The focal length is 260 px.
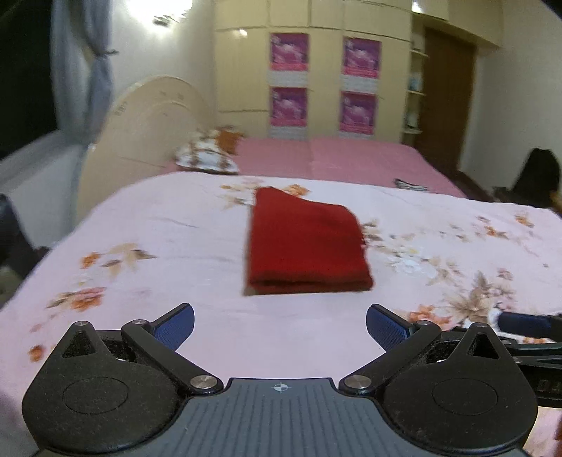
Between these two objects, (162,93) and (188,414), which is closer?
(188,414)

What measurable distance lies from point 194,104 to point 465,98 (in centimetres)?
316.2

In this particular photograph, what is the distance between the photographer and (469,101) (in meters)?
2.306

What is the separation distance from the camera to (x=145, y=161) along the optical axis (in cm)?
133.0

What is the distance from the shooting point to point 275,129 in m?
2.596

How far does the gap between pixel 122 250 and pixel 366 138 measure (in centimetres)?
265.2

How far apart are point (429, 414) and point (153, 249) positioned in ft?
1.891

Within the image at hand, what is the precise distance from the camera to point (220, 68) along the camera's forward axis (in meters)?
2.215

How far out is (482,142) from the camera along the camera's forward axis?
233.9 cm

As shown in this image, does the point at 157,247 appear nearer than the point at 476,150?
Yes

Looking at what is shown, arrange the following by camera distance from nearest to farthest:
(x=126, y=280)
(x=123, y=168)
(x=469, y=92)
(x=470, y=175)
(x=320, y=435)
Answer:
1. (x=320, y=435)
2. (x=126, y=280)
3. (x=123, y=168)
4. (x=469, y=92)
5. (x=470, y=175)

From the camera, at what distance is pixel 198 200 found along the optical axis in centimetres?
68.1

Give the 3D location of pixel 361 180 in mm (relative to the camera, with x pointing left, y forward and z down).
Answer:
(-455, 1377, -327)

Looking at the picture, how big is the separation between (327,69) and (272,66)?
55.0cm

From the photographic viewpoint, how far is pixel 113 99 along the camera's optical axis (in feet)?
3.318

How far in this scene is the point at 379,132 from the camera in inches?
98.04

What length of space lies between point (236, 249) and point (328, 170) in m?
1.138

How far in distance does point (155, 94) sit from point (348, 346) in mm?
1643

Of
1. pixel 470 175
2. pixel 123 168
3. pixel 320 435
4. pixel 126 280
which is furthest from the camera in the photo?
pixel 470 175

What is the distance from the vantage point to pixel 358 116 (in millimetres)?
2420

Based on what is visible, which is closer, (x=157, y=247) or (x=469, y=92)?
(x=157, y=247)

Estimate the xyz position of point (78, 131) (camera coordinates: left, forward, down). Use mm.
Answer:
(928, 855, -498)

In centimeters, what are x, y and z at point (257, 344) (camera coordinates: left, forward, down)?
(3.2, 36.8, 15.7)
